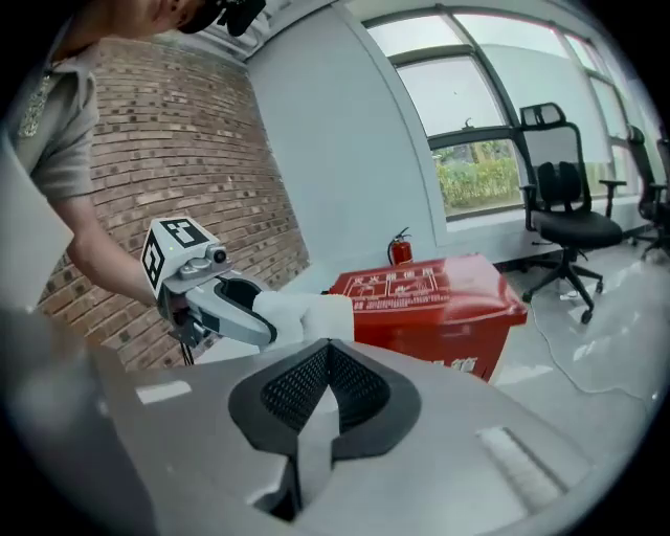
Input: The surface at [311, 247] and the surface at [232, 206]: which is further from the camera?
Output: The surface at [311, 247].
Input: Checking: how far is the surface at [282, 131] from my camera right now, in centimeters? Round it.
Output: Approximately 109 centimeters.
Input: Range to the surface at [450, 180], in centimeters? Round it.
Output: Approximately 105 centimeters.
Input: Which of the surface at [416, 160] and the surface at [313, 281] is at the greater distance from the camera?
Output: The surface at [313, 281].
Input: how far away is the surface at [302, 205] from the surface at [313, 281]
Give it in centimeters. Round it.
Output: Approximately 66 centimeters.
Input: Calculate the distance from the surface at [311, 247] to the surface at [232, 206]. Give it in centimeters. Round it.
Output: Approximately 75 centimeters.
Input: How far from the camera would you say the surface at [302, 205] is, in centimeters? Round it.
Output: Approximately 130 centimeters.
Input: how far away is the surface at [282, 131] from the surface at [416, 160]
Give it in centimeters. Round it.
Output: Approximately 110 centimeters.
